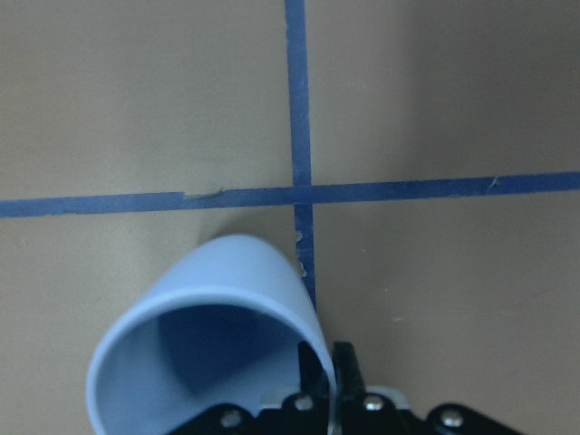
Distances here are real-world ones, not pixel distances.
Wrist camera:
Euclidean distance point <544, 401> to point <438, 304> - 9 centimeters
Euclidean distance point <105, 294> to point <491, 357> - 22 centimeters
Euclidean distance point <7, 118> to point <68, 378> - 15 centimeters
